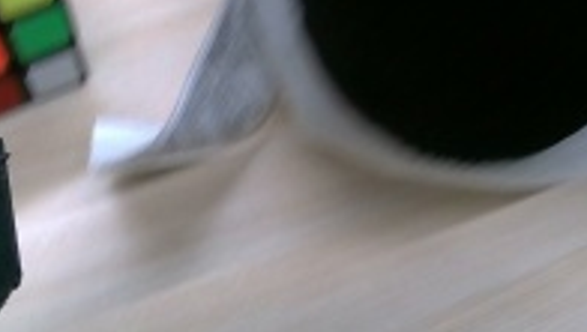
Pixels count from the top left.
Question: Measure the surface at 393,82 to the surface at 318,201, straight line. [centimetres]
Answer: roughly 6.7 cm

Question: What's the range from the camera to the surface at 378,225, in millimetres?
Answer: roughly 187 mm

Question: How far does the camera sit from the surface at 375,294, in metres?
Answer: roughly 0.178 m

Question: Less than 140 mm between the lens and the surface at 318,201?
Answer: no

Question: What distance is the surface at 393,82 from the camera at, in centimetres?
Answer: roughly 12.9 cm

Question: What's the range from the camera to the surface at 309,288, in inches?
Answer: roughly 7.0 in

